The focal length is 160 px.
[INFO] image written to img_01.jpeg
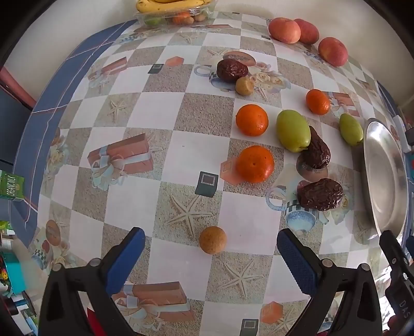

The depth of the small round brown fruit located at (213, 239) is 13.3 centimeters.
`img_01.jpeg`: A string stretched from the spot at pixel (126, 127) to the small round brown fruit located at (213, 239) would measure 16.8 centimeters.
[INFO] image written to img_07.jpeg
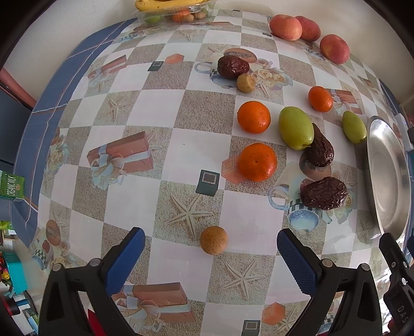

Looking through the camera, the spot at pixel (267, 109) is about 14.6 centimeters away.
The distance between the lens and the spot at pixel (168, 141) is 16.8 centimeters.
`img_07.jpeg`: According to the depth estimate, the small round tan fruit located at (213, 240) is 12.9 centimeters from the camera.
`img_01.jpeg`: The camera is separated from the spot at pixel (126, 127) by 17.6 centimeters.
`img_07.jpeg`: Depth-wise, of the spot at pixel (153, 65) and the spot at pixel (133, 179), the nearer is the spot at pixel (133, 179).
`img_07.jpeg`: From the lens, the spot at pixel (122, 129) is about 17.2 centimeters away.
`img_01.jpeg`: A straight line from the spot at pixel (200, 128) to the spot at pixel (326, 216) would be 18.9 centimeters long.
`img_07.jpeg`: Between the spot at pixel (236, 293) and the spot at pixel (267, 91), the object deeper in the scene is the spot at pixel (267, 91).
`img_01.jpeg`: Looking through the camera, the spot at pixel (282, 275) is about 14.4 centimeters away.
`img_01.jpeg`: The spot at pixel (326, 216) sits 15.6 centimeters from the camera.
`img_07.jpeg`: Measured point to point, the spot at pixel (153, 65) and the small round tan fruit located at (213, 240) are 25.6 centimeters apart.
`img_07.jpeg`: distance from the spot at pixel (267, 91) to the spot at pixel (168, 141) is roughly 14.7 centimeters
